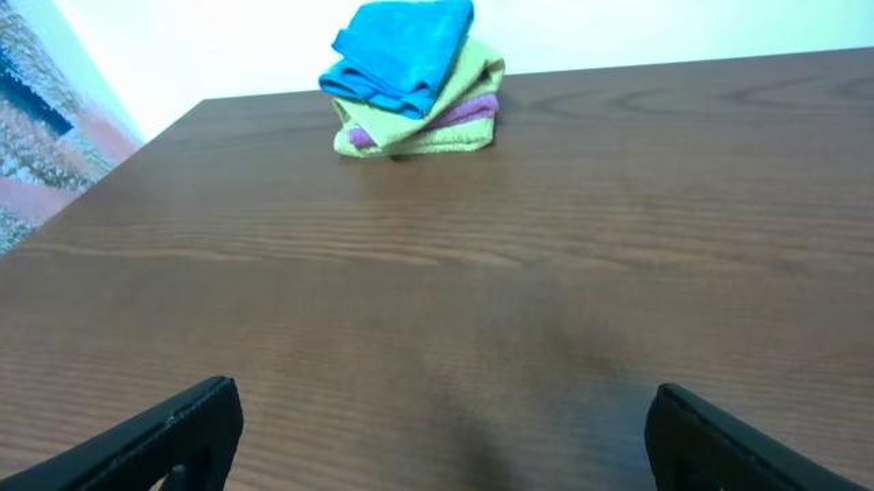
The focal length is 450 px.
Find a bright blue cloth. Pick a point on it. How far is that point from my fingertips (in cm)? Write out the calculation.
Where the fingertips would meet: at (436, 403), depth ≈ 9.5 cm
Bright blue cloth: at (402, 40), depth ≈ 43.3 cm
Ahead = object depth - fingertip depth = 43.3 - 9.5 = 33.8 cm
Right of the fingertips ≈ -3.7 cm
Down from the fingertips ≈ -23.6 cm
Straight-line distance = sqrt(ahead^2 + right^2 + down^2) = sqrt(33.8^2 + (-3.7)^2 + (-23.6)^2) = 41.4 cm
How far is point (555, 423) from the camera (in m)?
0.233
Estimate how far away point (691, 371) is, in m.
0.242
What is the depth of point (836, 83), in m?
0.435
